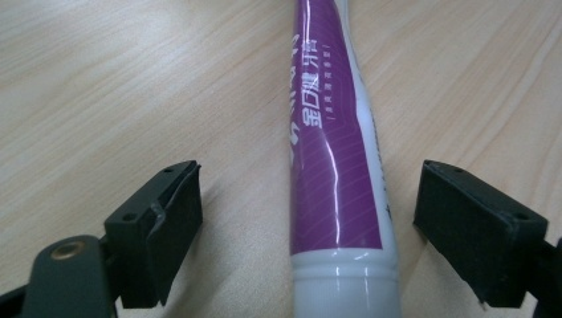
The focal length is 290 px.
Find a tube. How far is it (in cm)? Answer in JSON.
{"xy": [343, 260], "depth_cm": 7.0}
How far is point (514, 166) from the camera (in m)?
0.114
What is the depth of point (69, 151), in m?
0.116
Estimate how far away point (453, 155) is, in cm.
11.6
